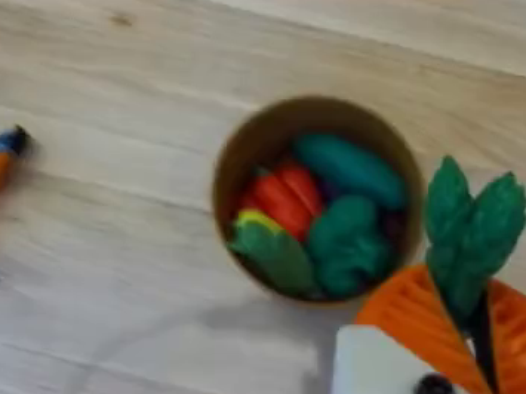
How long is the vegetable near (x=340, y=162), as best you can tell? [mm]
87
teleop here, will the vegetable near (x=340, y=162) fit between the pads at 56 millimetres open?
yes
